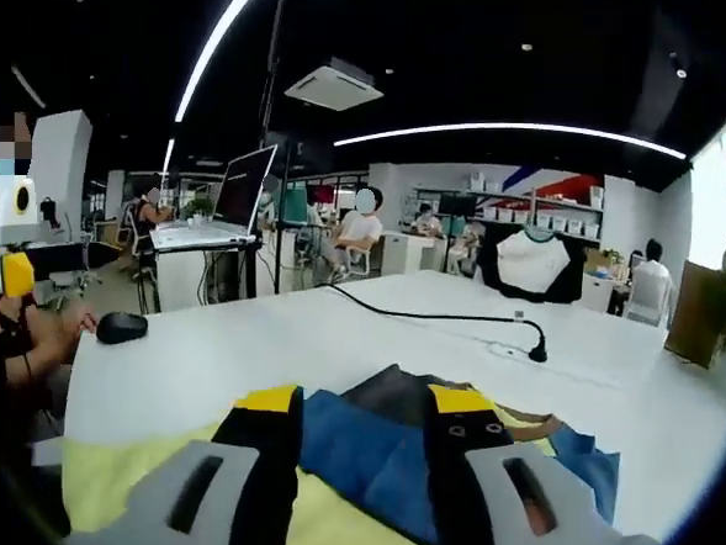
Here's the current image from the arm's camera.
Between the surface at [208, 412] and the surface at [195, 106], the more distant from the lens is the surface at [195, 106].
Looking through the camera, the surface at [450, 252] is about 159.8 inches away.
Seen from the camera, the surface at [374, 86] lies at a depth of 101.0 inches.
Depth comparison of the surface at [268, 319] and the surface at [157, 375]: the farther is the surface at [268, 319].
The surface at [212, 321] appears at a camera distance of 15.7 inches.
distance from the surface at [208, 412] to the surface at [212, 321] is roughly 9.3 inches
